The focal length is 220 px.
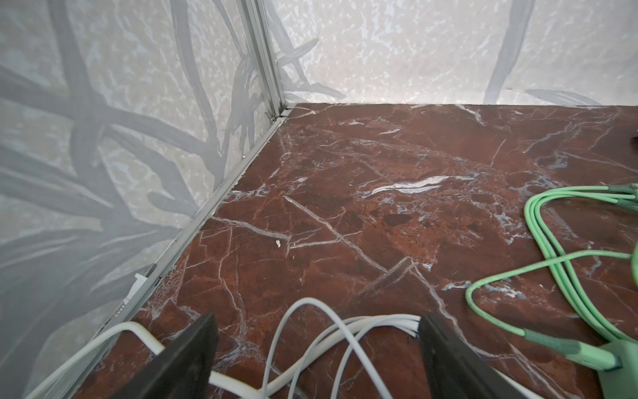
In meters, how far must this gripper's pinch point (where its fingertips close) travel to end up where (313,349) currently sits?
0.078

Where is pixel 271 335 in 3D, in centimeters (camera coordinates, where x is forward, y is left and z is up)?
(17.1, 3.6, -9.8)

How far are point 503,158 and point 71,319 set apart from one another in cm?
49.1

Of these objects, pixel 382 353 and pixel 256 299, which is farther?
pixel 256 299

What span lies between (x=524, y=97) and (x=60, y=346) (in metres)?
0.657

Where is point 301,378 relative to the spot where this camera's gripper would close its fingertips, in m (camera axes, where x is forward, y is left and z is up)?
(0.057, 0.010, -0.063)

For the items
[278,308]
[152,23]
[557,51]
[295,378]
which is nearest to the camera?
[295,378]

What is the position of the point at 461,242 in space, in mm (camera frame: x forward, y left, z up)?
(199, -128, -37)

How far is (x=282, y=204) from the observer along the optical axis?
264 millimetres

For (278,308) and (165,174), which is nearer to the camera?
(278,308)

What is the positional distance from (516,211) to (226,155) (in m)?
0.402

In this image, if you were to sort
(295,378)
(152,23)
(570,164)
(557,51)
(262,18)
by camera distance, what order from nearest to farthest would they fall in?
(295,378)
(570,164)
(152,23)
(557,51)
(262,18)

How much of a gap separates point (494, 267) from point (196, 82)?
406 millimetres

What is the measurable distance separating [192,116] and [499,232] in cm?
39.2

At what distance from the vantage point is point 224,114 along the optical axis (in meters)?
0.380

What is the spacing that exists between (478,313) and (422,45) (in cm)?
36.3

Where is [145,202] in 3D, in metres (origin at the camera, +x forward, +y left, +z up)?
(0.278, 0.215, -0.005)

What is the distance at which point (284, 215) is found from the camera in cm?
25.1

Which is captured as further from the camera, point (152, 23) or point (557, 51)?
point (557, 51)

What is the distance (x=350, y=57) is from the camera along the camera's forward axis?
1.303ft

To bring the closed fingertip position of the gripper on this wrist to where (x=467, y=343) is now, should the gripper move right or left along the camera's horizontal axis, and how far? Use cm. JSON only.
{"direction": "right", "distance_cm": 10.2}

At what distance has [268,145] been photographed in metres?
0.356

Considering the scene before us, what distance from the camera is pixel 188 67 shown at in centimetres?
31.0

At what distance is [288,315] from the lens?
0.179m

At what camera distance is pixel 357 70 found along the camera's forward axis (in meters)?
0.408

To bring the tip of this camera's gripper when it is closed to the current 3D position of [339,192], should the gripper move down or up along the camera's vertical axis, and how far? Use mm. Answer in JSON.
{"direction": "up", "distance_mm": 57}

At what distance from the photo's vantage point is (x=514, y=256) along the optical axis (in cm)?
18.4
